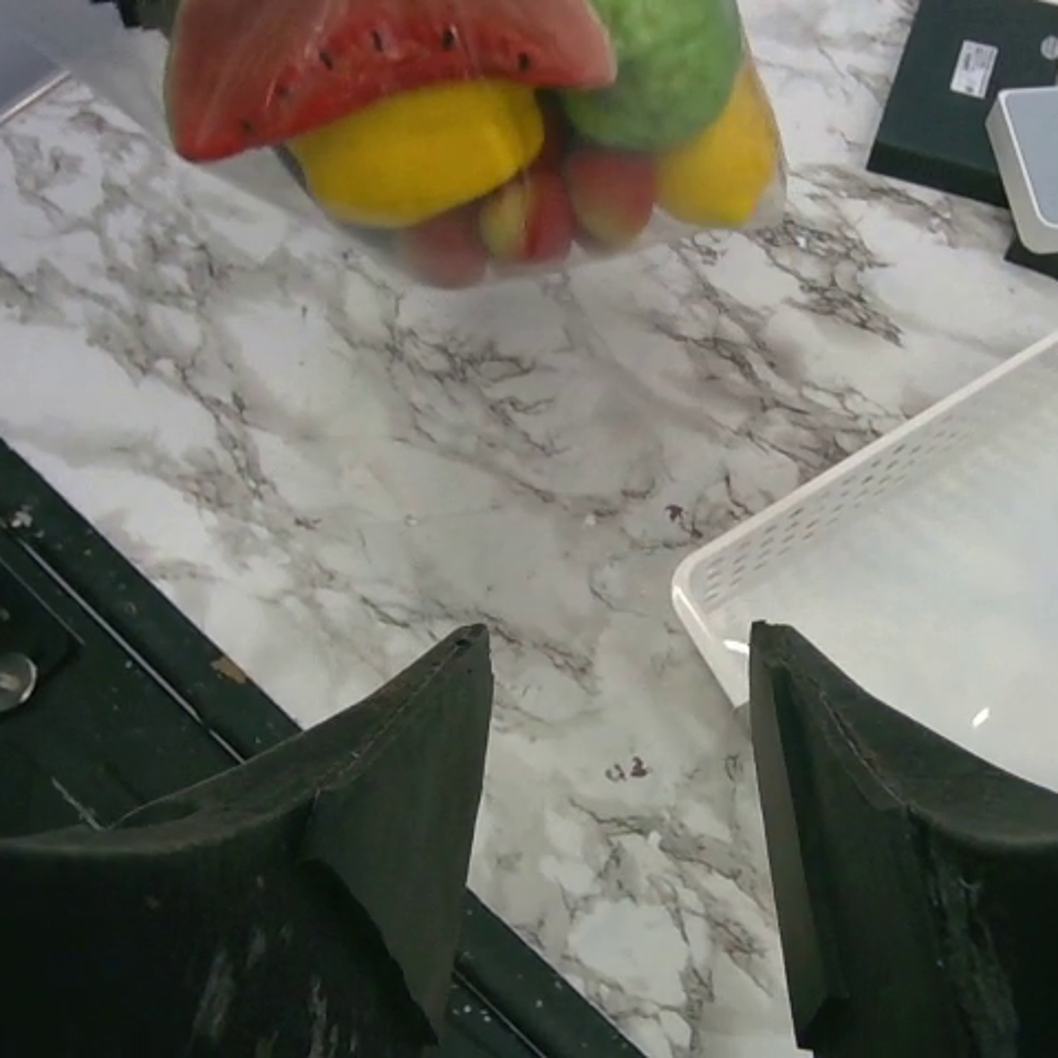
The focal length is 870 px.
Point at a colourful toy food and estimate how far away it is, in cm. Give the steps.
Pixel: (261, 71)
Opposite edges: (166, 80), (613, 80)
Size in pixels = 613 - 166 = 447 px
True size: about 14.3 cm
Depth = focal length * true size / size in pixels = 870 * 14.3 / 447 = 27.8 cm
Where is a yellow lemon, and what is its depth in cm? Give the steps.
Pixel: (433, 148)
Opposite edges: (315, 197), (536, 103)
Size in pixels = sqrt((536 - 315)^2 + (197 - 103)^2) = 240 px
True size: about 8.6 cm
Depth = focal length * true size / size in pixels = 870 * 8.6 / 240 = 31.2 cm
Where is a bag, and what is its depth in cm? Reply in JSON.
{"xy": [486, 142], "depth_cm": 30.1}
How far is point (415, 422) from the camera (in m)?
0.487
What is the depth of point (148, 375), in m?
0.497
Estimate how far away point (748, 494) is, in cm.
47.3
